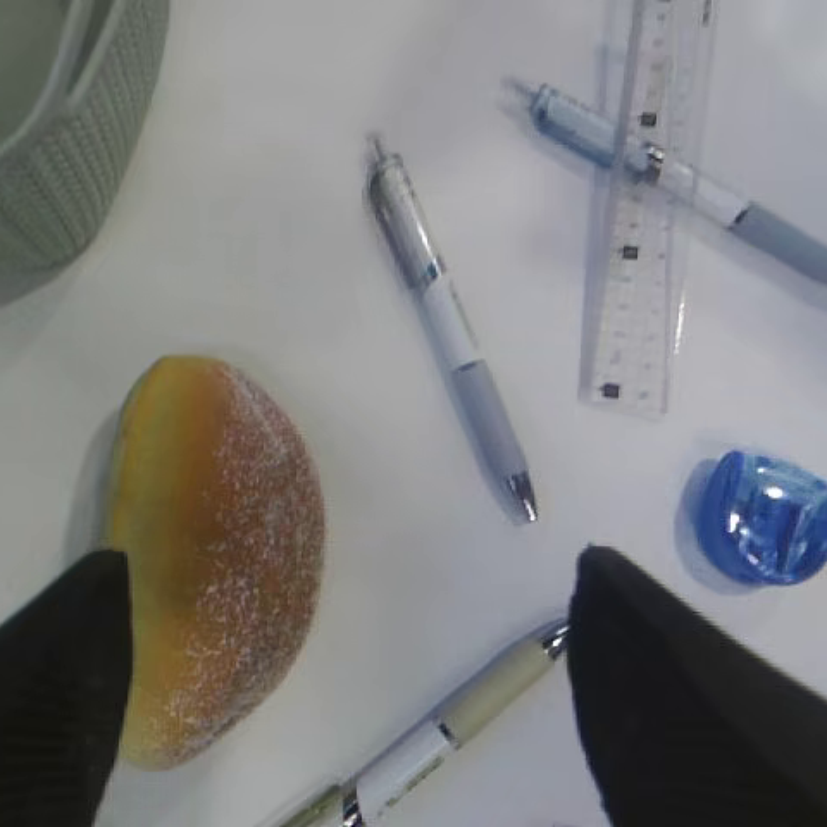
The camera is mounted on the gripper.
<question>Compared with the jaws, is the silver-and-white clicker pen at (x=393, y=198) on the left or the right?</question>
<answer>Pretty sure it's right.</answer>
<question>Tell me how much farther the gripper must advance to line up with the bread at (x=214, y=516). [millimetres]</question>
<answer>I'd say 92 mm.</answer>
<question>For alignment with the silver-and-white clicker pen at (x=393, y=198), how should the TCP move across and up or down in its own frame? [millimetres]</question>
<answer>It's 17 mm right and 26 mm up in the gripper's frame.</answer>
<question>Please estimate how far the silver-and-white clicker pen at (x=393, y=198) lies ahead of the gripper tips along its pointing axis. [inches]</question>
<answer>8.0 in in the pointing direction.</answer>
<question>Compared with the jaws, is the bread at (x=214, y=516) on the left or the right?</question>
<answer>The bread at (x=214, y=516)? left.</answer>
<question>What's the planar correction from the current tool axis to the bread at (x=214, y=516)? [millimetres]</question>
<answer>Aligning the claw with the bread at (x=214, y=516) in the gripper's own frame takes 35 mm left and 38 mm down.</answer>
